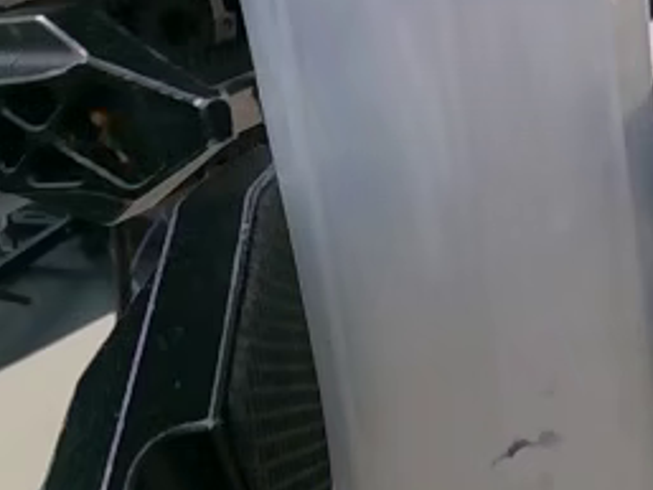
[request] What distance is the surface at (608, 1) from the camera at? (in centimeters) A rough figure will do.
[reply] 7 centimetres.
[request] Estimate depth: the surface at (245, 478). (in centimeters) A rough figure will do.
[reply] Roughly 7 centimetres from the viewpoint.
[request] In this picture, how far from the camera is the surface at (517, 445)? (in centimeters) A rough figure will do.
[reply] Looks like 9 centimetres.
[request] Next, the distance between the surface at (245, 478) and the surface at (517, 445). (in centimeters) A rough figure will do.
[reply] ~3 centimetres
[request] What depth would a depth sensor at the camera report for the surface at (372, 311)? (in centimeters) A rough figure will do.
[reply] Roughly 8 centimetres from the viewpoint.
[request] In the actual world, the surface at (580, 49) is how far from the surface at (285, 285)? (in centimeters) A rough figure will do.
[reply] Straight line: 3 centimetres.
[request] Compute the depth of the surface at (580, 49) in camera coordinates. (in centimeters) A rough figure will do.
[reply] Maybe 7 centimetres.
